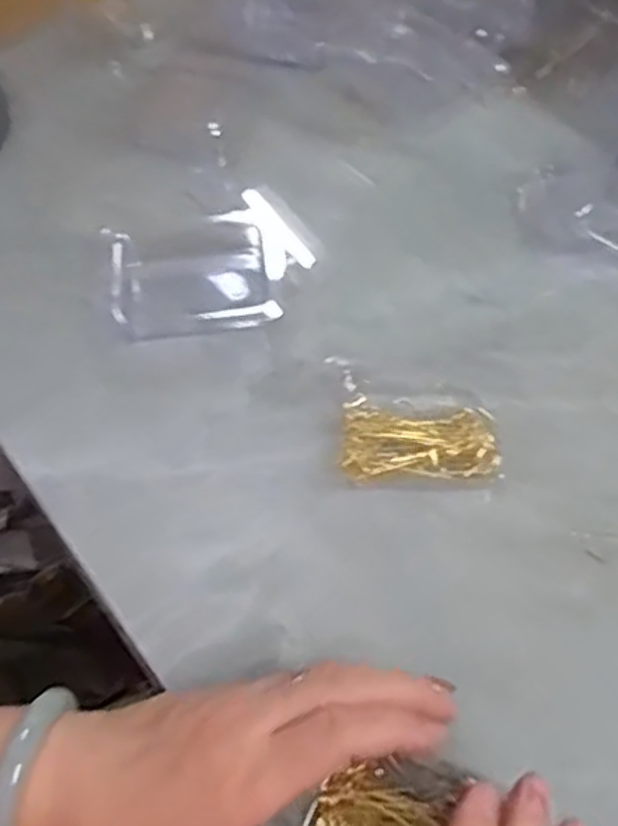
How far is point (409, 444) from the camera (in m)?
0.398
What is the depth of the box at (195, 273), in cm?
46.2
